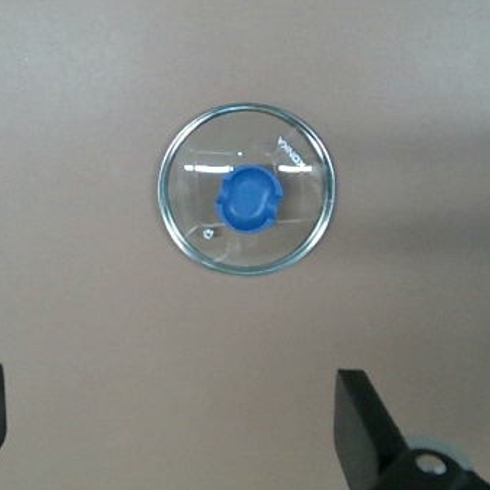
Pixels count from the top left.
(1) Can you tell how far the lid seen at column 245, row 189 is from the camera (centimetres)?
Solution: 50.4 centimetres.
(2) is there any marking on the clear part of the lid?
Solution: yes, there's some small white lettering near the upper right and a little whitish mark at the lower left.
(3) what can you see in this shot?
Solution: a clear round lid with a blue knob on a plain brownish surface, plus black gripper parts at the bottom and left edges.
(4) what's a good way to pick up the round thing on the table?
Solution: grip it by the raised knob in the middle and lift gently, since the clear part looks like glass.
(5) What two moves in the plane at right angles to the fingers would put the TCP in line with the lid seen at column 245, row 189 (centimetres)?
Solution: 4.5 centimetres right, then 3.2 centimetres up.
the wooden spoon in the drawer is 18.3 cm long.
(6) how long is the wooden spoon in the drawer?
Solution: 18.3 cm
